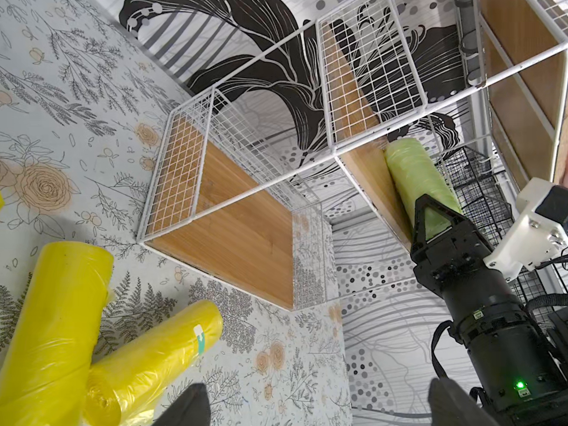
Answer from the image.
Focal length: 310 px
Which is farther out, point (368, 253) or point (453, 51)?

point (368, 253)

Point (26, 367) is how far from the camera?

around 22.6 cm

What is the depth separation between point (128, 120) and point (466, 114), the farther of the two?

around 20.8 cm

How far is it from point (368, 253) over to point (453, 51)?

around 50.3 cm

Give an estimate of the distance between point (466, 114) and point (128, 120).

around 60.2 cm

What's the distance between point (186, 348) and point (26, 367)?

around 11.8 cm

